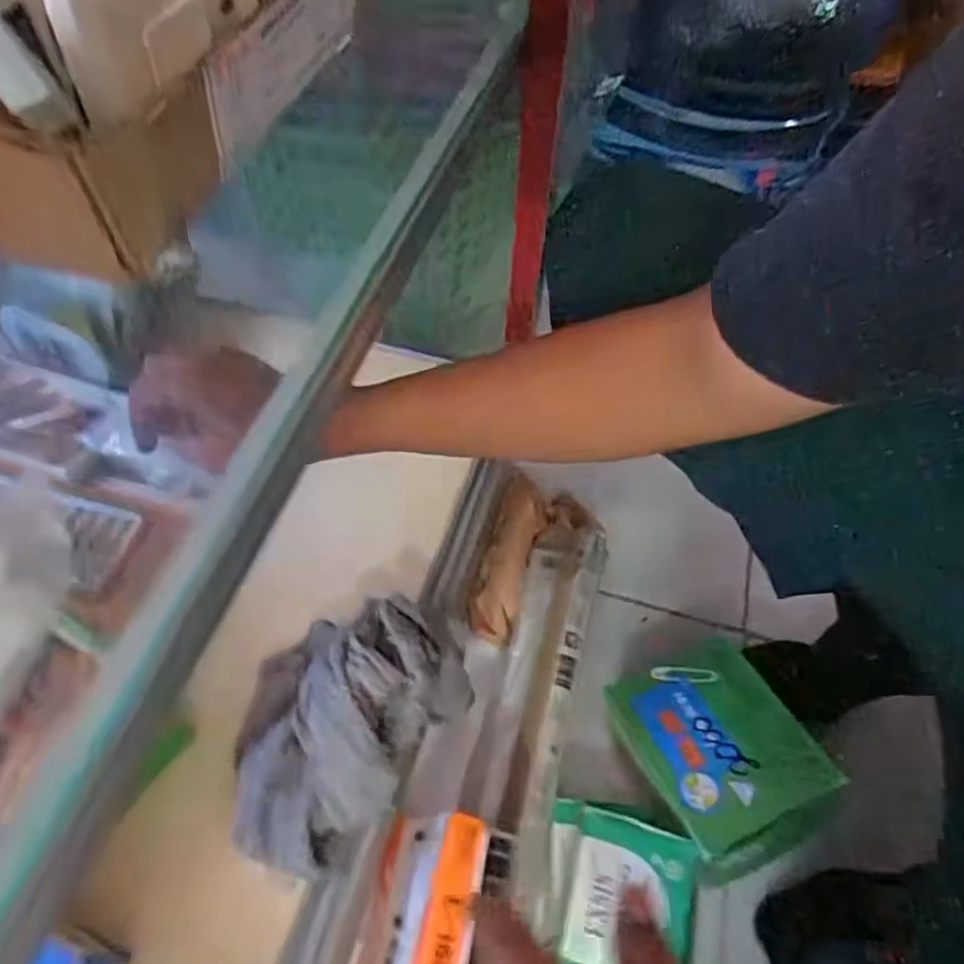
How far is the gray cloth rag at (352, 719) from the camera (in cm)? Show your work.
Edge pixels: (427, 609), (240, 850)
True span: about 18.7 cm
Span in pixels = sqrt((427 - 240)^2 + (850 - 609)^2) = 305 px
Focal length: about 670 px
Depth = focal length * true span / span in pixels = 670 * 18.7 / 305 = 41.1 cm
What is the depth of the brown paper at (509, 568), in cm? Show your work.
Edge pixels: (533, 481), (482, 638)
True span: about 14.5 cm
Span in pixels = sqrt((533 - 482)^2 + (638 - 481)^2) = 165 px
Depth = focal length * true span / span in pixels = 670 * 14.5 / 165 = 58.9 cm
